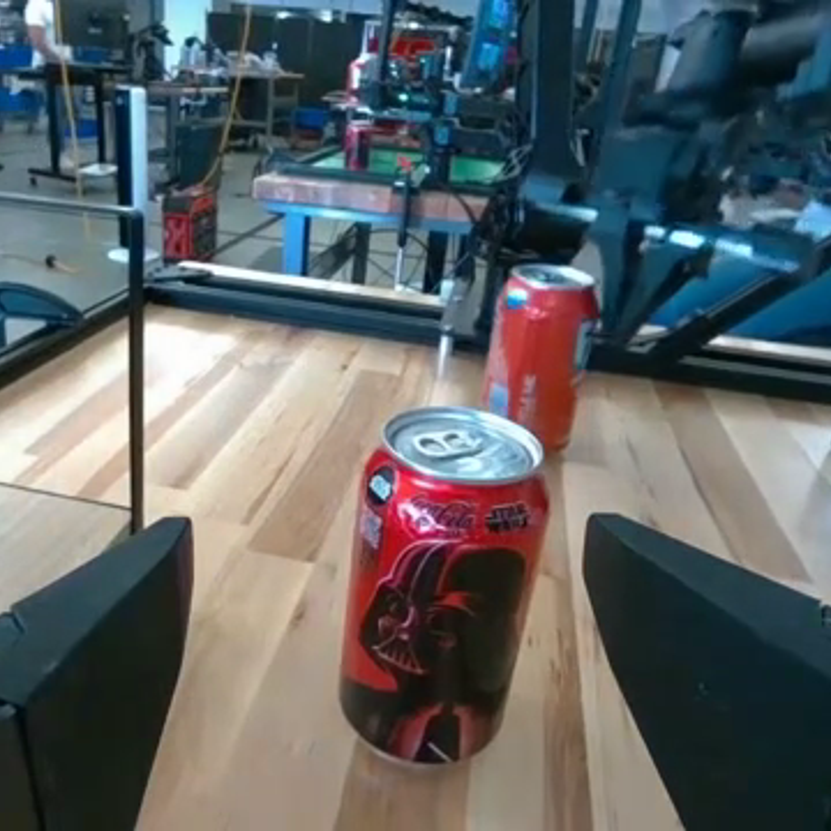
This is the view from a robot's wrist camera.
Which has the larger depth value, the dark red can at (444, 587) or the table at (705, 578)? The dark red can
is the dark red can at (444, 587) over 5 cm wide Yes
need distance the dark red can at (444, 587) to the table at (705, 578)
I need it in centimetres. ~15.9 cm
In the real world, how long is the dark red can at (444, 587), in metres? ~0.130 m
